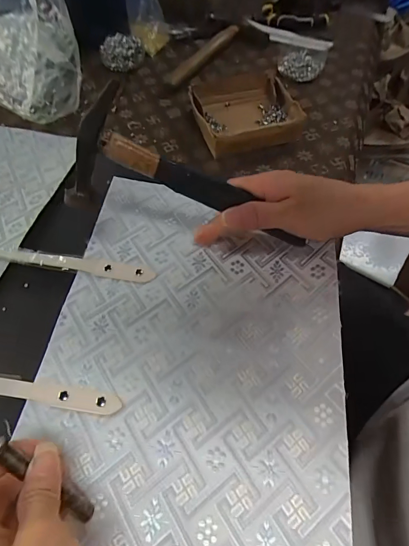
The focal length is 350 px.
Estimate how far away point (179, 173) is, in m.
0.307
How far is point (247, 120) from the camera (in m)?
0.500
